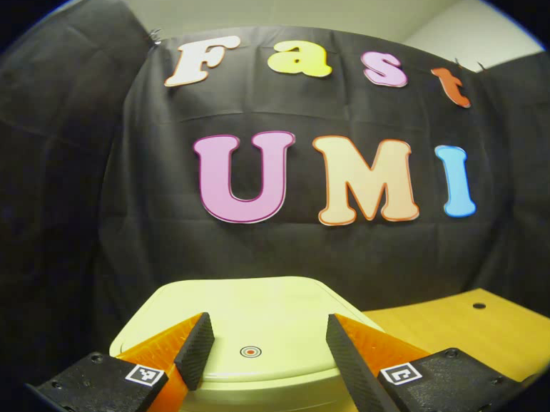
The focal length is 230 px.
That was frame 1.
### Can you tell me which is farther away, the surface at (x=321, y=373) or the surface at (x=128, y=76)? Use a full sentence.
Comparing the surface at (x=321, y=373) with the surface at (x=128, y=76), the object at greater depth is the surface at (x=128, y=76).

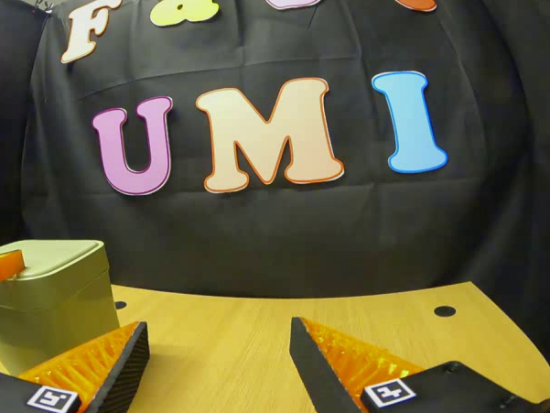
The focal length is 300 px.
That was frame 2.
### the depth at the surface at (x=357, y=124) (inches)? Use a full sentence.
The scene depth at the surface at (x=357, y=124) is 28.1 inches.

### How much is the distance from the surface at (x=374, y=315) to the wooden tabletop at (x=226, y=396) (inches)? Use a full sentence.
The vector from the surface at (x=374, y=315) to the wooden tabletop at (x=226, y=396) has a length of 15.6 inches.

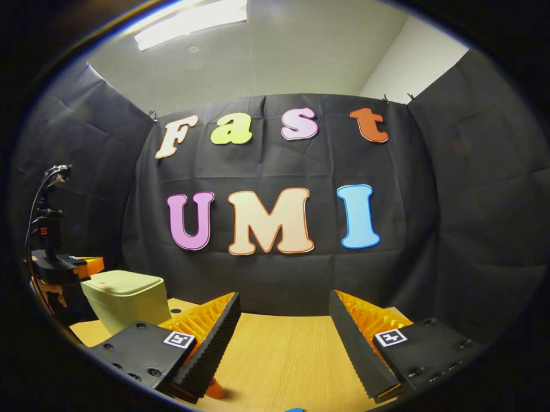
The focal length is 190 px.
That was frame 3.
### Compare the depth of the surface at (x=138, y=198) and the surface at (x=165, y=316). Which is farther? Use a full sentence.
Looking at the surface at (x=138, y=198) and the surface at (x=165, y=316), the one further back is the surface at (x=138, y=198).

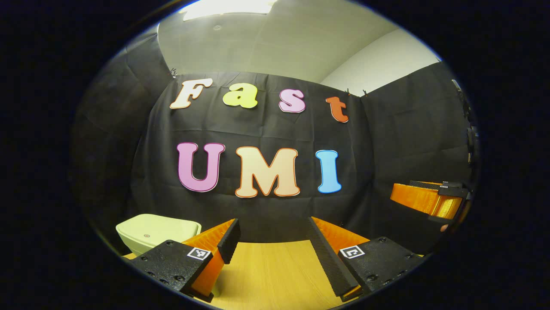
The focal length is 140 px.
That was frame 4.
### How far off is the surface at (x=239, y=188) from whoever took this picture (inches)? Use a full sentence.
The distance from the camera to the surface at (x=239, y=188) is 26.5 inches.

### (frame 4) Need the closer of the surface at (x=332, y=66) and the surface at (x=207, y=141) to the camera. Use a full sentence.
The nearer to the camera, of the surface at (x=332, y=66) and the surface at (x=207, y=141), is the surface at (x=207, y=141).

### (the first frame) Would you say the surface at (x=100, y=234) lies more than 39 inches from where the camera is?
no

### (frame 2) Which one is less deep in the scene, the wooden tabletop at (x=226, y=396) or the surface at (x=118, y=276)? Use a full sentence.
Of the surface at (x=118, y=276) and the wooden tabletop at (x=226, y=396), the one nearer the lens is the wooden tabletop at (x=226, y=396).

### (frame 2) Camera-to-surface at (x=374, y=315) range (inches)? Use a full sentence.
The picture puts the surface at (x=374, y=315) at a depth of 24.9 inches.

